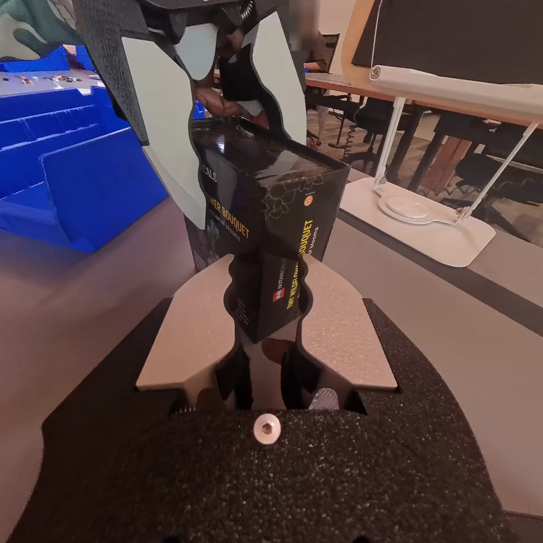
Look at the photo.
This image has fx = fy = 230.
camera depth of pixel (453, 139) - 1.947 m
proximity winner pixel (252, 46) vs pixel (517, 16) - Pixel (252, 46)
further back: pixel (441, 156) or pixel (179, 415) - Pixel (441, 156)
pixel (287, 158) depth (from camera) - 0.125 m
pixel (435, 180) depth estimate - 2.153 m
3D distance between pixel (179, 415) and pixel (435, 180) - 2.772 m
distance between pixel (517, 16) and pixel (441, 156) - 2.425 m
